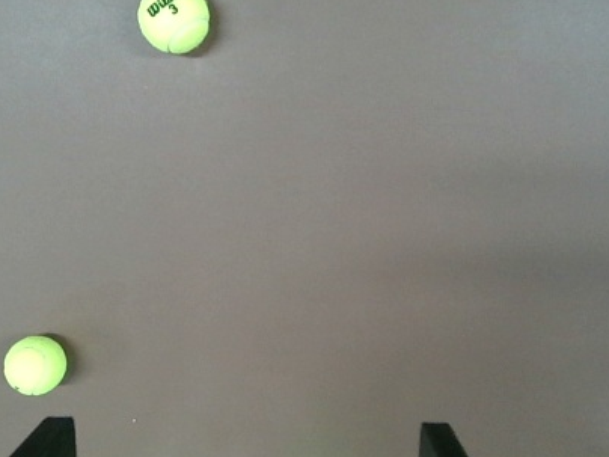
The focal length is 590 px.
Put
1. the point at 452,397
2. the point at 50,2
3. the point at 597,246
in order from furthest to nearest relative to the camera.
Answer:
1. the point at 452,397
2. the point at 597,246
3. the point at 50,2

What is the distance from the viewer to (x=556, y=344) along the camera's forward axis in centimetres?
69.8

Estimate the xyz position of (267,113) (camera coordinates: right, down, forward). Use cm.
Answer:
(-4.0, -12.3, 63.0)

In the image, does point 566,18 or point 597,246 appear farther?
point 597,246

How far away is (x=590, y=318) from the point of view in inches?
27.18

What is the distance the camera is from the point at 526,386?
711 millimetres

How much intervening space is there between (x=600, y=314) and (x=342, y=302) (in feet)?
0.99

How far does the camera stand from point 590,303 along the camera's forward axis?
686 millimetres

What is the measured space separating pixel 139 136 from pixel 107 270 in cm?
16.1

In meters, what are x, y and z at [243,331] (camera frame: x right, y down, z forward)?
(-0.073, 0.122, 0.690)

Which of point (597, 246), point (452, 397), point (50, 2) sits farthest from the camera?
point (452, 397)

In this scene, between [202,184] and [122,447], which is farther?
[122,447]

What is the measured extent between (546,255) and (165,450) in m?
0.52

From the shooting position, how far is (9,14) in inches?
23.70

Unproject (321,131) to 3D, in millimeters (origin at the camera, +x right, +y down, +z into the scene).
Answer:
(18, -104, 635)

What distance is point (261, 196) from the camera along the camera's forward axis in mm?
652

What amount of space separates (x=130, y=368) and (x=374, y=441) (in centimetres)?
31.5

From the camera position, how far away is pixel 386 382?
0.71 meters

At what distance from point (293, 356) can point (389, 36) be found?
37.7 cm

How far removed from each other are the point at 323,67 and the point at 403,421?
1.420ft

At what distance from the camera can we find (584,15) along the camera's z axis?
0.61 m

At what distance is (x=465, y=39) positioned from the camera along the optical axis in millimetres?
614

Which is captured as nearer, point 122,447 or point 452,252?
point 452,252
